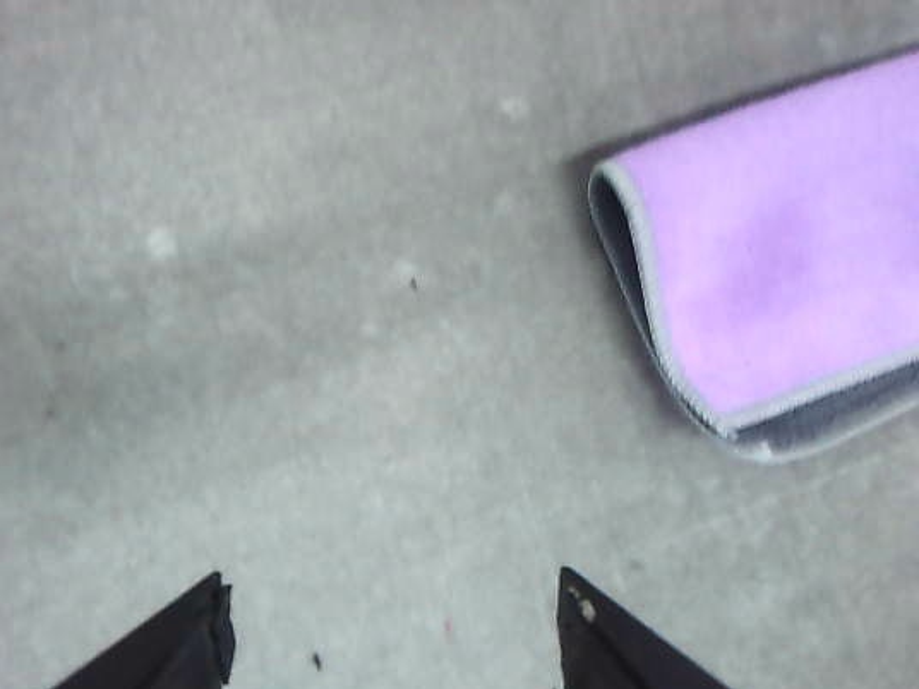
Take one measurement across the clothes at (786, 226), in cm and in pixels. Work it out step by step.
Physical size ≈ 12.2 cm
Endpoints: (744, 105), (858, 432)
Size in pixels = sqrt((858 - 744)^2 + (432 - 105)^2) = 346 px
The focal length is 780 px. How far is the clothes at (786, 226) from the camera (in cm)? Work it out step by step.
Distance from the camera = focal length * physical size / size in pixels = 780 * 12.2 / 346 = 27.5 cm
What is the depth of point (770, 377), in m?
0.272
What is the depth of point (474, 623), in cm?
26.3
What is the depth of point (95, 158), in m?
0.243
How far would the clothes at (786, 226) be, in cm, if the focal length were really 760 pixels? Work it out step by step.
Distance from the camera = focal length * physical size / size in pixels = 760 * 12.2 / 346 = 26.8 cm
